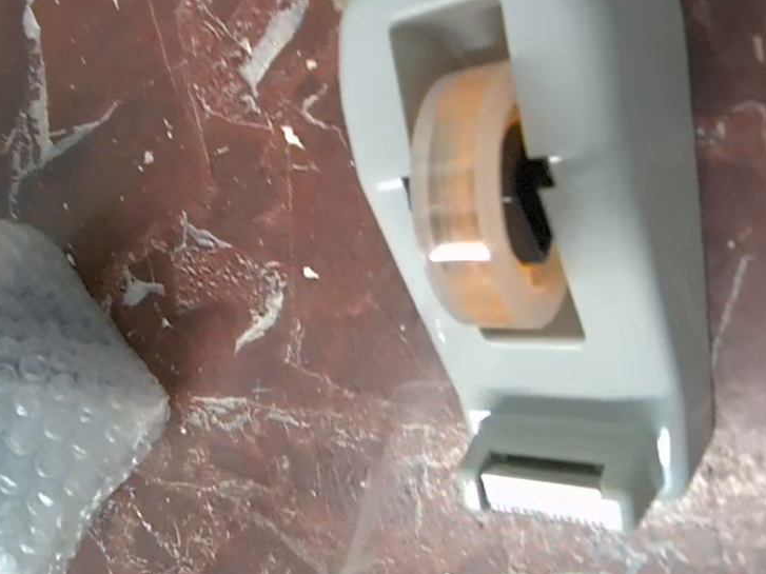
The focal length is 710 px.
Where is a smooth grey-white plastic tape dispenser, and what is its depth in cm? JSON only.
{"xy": [512, 39], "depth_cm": 12.8}
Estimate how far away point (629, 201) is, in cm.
13.0
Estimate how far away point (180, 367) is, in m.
0.27
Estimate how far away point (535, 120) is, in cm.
12.9
